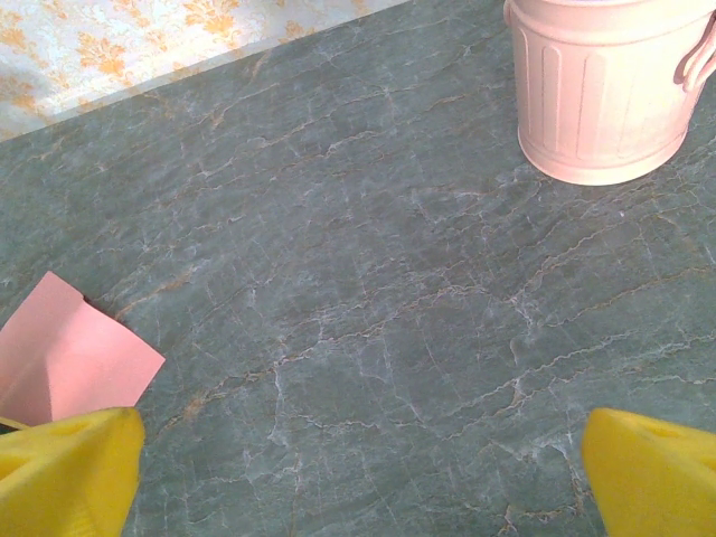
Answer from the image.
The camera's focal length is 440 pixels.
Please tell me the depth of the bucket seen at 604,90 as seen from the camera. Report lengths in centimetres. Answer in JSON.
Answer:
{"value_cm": 19.4}
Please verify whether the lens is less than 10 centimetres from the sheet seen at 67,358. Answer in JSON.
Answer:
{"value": false}
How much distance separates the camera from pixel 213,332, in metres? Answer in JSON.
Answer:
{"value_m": 0.298}
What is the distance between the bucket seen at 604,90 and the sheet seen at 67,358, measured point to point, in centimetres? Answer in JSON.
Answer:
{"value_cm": 39.5}
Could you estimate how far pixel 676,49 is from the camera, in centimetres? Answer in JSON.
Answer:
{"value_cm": 17.5}
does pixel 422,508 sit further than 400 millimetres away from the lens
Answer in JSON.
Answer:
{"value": false}
